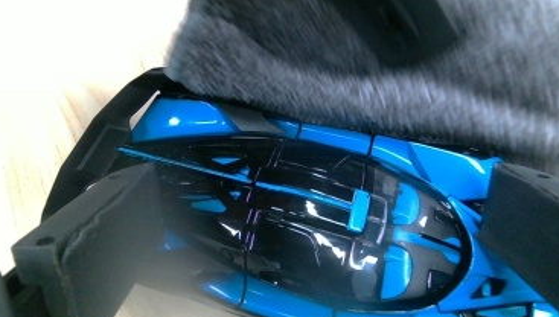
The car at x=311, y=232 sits 8.5 cm from the camera.
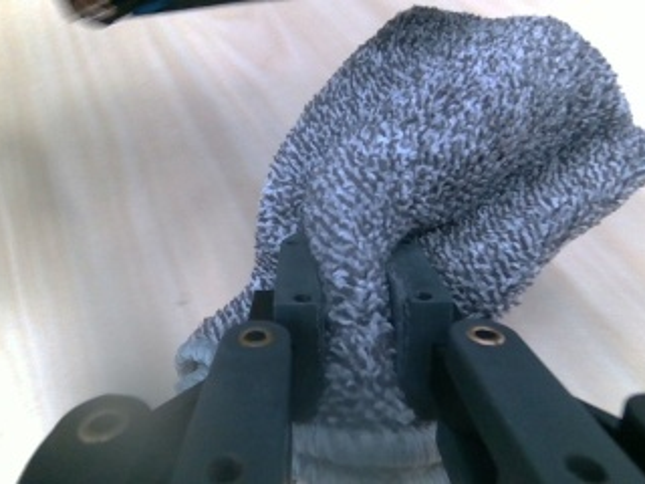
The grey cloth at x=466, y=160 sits 8.9 cm from the camera.
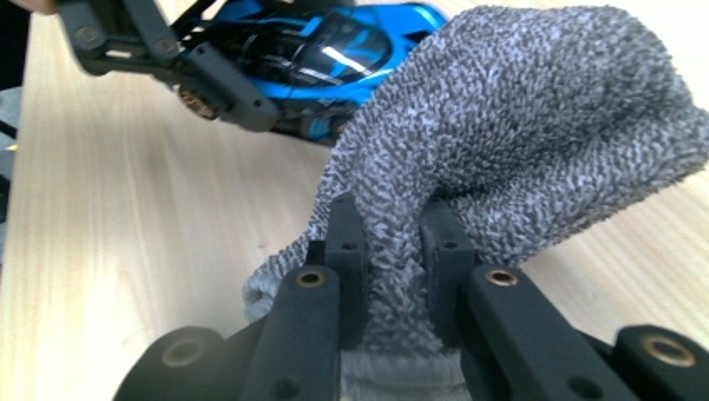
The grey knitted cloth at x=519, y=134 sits 8.9 cm from the camera.
